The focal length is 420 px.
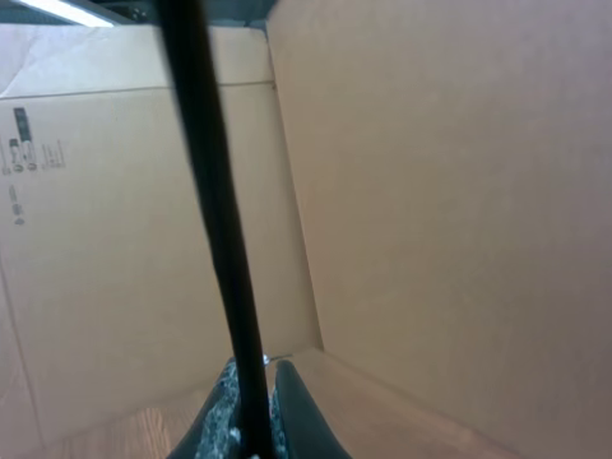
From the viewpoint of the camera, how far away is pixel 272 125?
1.015 metres

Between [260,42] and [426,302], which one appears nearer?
[426,302]

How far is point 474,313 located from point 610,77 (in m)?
0.299

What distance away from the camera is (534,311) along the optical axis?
47.0 cm

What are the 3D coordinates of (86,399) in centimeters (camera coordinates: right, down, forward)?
(-45.0, 34.9, 80.9)

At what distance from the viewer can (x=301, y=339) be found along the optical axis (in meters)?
1.019

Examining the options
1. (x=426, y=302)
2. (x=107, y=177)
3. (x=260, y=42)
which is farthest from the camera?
(x=260, y=42)

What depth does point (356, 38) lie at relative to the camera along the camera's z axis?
2.092 feet

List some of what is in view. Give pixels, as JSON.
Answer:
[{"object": "black cord", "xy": [213, 191]}]

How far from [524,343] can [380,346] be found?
30.0cm

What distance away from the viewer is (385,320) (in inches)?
28.59

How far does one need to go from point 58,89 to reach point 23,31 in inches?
5.01

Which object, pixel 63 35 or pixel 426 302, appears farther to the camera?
pixel 63 35

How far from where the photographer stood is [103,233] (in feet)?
2.744

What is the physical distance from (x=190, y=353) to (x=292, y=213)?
1.334ft

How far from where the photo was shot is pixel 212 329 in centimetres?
94.0

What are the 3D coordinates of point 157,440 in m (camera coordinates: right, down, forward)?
(-0.265, 0.376, 0.715)

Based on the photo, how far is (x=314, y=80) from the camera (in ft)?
2.519
